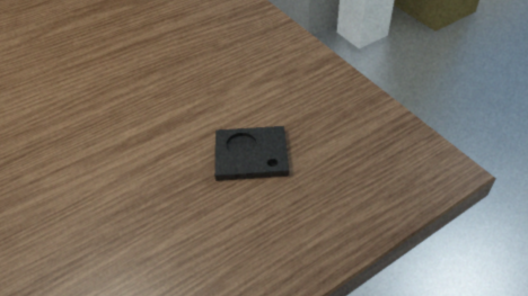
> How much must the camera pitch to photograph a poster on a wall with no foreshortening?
48°
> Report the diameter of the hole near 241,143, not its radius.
2.8 centimetres
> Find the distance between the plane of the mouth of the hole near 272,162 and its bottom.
0.7 centimetres
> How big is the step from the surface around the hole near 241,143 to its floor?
0.5 centimetres
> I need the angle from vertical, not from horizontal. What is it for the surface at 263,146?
90°
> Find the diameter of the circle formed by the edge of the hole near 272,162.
1.0 centimetres
